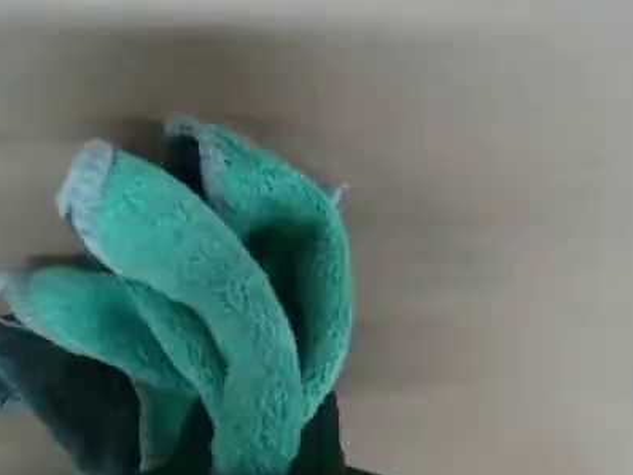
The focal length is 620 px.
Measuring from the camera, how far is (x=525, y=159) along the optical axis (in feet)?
0.612

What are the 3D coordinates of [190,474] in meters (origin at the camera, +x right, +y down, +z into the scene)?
(-0.023, 0.043, 0.111)

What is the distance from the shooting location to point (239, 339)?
0.120m

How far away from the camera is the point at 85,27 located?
14.9 cm

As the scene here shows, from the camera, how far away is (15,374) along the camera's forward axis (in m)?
0.170

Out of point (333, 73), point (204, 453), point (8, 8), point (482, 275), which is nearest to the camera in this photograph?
point (204, 453)

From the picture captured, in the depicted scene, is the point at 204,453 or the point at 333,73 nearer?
the point at 204,453

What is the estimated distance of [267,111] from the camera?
0.544ft

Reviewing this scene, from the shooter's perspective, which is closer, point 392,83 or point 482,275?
point 392,83

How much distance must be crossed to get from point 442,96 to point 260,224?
0.070 m

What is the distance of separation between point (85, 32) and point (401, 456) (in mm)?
176

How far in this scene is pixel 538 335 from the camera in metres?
0.215

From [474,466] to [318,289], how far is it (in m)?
0.140

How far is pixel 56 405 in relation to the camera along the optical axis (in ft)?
0.556

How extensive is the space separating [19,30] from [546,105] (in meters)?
0.144

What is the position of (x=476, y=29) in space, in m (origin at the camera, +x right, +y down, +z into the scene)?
(0.043, -0.057, 0.167)

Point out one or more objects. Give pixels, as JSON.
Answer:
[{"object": "green cloth", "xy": [207, 320]}]

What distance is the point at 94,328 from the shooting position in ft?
0.472
